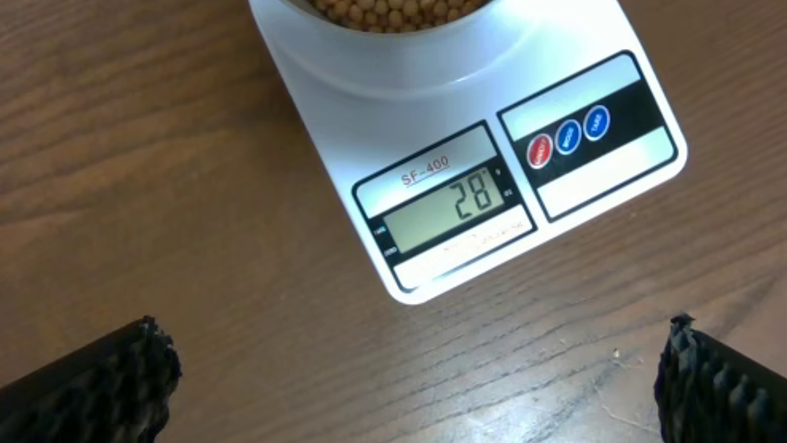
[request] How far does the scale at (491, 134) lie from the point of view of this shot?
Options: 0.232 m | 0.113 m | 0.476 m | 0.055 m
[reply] 0.232 m
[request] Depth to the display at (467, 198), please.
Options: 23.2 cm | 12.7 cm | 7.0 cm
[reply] 23.2 cm
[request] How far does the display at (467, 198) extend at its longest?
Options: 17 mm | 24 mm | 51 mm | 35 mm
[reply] 51 mm
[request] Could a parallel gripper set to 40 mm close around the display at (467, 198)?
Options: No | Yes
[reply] Yes
